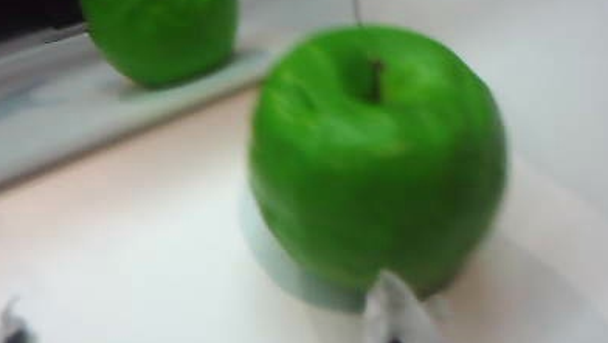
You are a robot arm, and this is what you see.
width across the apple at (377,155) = 7.6 cm
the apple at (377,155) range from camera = 18.6 cm
